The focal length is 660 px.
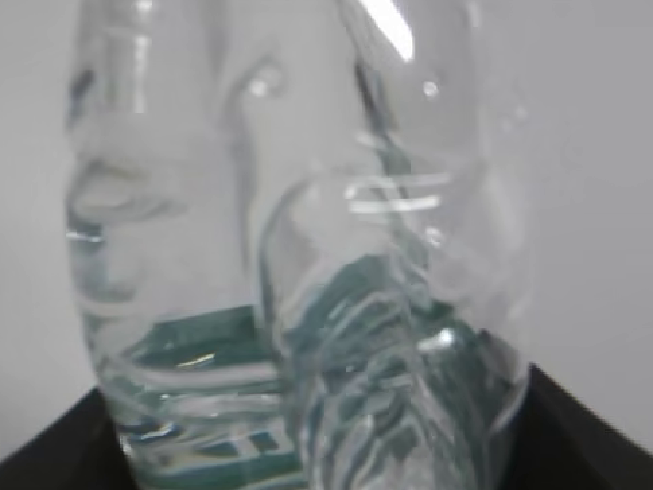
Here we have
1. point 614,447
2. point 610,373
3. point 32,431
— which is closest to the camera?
point 614,447

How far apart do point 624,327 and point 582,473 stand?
10.47 inches

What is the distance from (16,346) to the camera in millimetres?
250

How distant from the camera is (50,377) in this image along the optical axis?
0.874 feet

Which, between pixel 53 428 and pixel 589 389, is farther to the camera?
pixel 589 389

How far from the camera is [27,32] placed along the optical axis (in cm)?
26.3

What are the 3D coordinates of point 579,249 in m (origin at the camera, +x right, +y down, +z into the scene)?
(0.128, 0.002, 0.335)

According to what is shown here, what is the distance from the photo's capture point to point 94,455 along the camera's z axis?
0.08m

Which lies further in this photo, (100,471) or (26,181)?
(26,181)

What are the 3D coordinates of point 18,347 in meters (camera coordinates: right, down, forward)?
(-0.116, 0.039, 0.251)

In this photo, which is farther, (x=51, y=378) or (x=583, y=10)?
(x=583, y=10)

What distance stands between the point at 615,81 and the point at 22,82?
28.6cm

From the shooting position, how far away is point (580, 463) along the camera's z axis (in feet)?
0.26

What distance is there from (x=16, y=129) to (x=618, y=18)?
0.30m

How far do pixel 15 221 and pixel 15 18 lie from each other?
0.08 meters

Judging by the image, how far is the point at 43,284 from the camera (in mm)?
265

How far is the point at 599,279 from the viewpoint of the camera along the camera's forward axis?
0.33 meters

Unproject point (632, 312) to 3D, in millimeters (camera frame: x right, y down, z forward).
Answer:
(146, 32, 318)

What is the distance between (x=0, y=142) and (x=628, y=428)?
11.53 inches

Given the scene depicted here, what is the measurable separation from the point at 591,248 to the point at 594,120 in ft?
0.23

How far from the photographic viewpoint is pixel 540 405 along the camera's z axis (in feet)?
0.30

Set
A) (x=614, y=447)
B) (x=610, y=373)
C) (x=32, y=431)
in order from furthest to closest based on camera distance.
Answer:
(x=610, y=373) → (x=32, y=431) → (x=614, y=447)

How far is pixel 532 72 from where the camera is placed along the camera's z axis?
35.9cm
